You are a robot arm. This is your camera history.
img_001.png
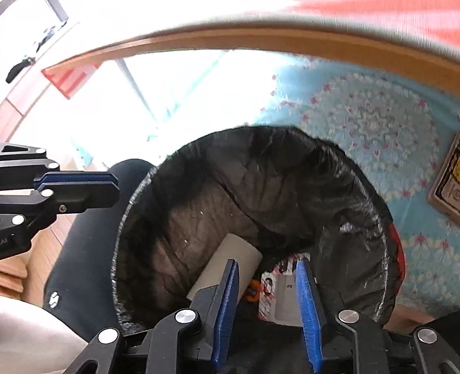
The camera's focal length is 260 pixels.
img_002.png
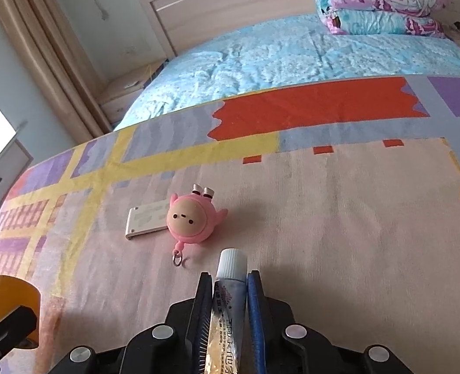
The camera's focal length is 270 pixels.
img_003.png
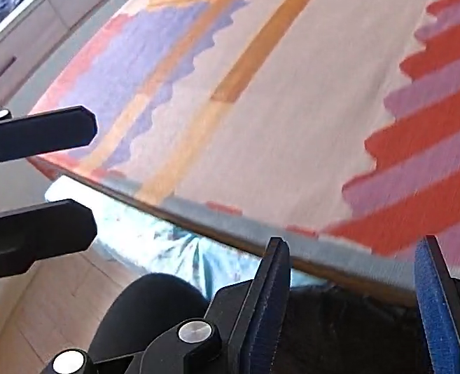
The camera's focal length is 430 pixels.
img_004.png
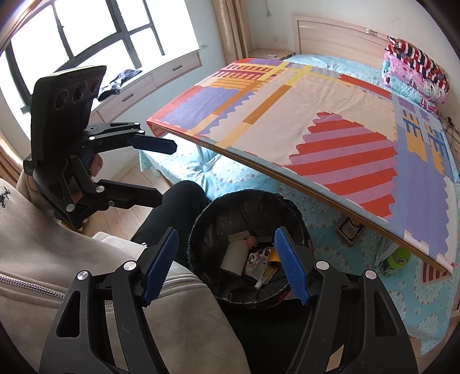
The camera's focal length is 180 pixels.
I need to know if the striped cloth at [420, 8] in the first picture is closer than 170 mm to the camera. Yes
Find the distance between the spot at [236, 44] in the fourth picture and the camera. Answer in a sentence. I'd estimate 1448 mm.
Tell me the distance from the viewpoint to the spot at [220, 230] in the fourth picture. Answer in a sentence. That's 422 mm.
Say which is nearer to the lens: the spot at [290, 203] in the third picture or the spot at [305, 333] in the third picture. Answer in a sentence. The spot at [290, 203] in the third picture is closer.
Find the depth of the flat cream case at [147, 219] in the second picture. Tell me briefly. About 183 mm from the camera.
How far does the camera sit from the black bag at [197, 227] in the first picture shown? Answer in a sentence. Its depth is about 291 mm.
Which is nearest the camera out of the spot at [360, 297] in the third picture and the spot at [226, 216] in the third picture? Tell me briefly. Going with the spot at [226, 216] in the third picture.
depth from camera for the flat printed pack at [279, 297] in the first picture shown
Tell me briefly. Roughly 284 mm from the viewpoint.
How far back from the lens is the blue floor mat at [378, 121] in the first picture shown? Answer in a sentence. Its depth is about 343 mm.
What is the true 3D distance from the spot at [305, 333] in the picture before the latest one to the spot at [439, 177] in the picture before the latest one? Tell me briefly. 188 mm
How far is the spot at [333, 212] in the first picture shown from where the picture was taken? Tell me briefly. 201 mm from the camera.
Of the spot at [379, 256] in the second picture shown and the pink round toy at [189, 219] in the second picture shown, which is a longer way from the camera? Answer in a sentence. The pink round toy at [189, 219] in the second picture shown is farther.
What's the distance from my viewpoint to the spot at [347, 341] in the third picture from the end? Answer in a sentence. The depth is 96 mm.
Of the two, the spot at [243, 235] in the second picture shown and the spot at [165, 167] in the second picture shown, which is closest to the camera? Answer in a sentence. The nearer one is the spot at [243, 235] in the second picture shown.
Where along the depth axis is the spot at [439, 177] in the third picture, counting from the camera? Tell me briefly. 168 mm or so.
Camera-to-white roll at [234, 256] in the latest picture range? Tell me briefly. About 428 mm.
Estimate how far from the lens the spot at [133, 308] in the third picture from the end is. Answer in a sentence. It's 144 mm away.
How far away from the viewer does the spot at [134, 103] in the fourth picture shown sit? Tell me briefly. Roughly 1241 mm.
